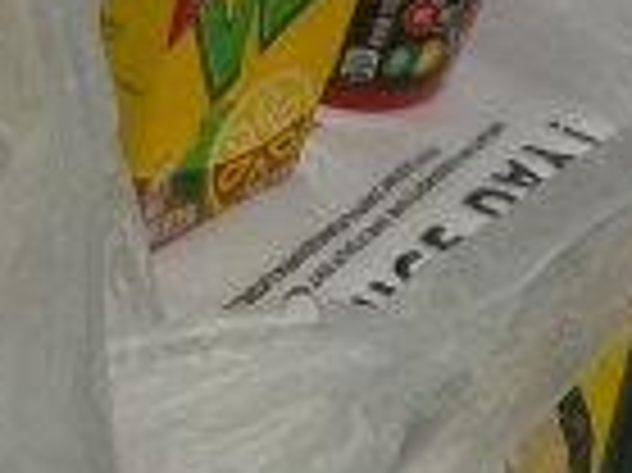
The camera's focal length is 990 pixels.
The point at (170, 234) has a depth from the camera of 22 cm.
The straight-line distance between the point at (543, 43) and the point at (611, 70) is 2 cm.
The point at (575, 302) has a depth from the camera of 18 cm.
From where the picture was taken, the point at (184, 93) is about 20 cm away.
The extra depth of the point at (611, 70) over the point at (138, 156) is 13 cm.
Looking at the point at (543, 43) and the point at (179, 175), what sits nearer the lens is the point at (179, 175).
